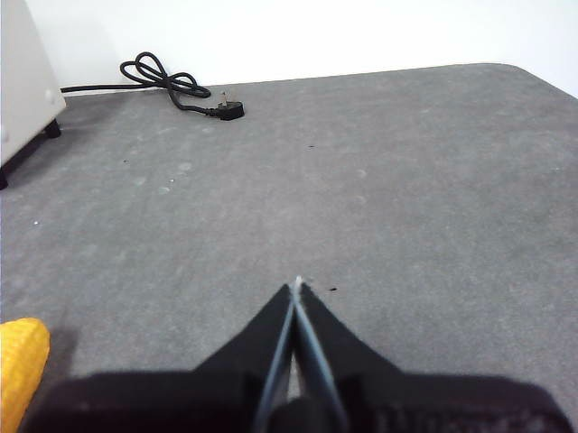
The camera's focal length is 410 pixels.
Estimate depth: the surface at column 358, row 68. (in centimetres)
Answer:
It's about 71.3 cm away.
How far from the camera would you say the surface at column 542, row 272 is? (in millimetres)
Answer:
About 287 mm from the camera.
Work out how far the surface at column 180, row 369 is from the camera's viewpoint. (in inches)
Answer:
Around 9.4 in.
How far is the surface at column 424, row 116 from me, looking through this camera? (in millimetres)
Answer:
The surface at column 424, row 116 sits about 538 mm away.
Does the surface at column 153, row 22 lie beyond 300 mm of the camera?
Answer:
Yes.
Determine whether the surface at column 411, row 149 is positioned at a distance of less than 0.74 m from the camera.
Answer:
Yes.
